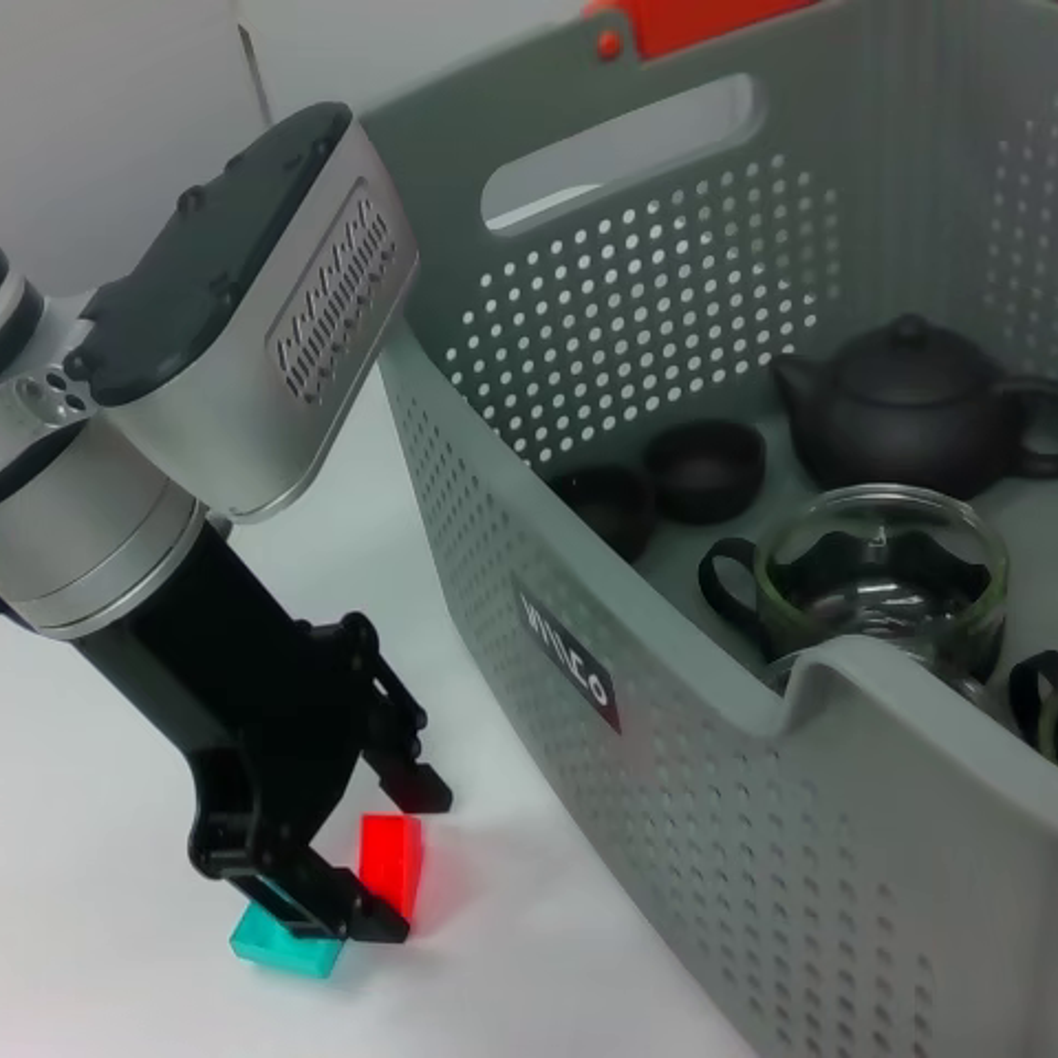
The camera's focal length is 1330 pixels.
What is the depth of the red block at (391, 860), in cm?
39.9
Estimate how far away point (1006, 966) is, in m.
0.218
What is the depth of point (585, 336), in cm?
51.0
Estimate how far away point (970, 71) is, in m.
0.474
